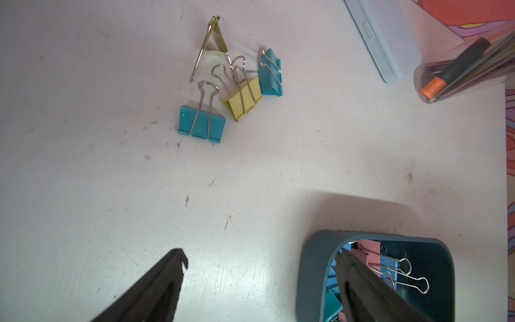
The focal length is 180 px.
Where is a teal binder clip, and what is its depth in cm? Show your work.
Position in the image: (199, 124)
Endpoints: (197, 137), (211, 82)
Size in the image = √((211 - 197)² + (137 - 82)²) = 57 px
Real size ≈ 7.2 cm
Depth = focal length × real size / size in the image = 180 × 7.2 / 57 = 22.7 cm
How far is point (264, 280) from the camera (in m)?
0.24
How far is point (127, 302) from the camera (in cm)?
6.2
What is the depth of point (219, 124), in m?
0.22
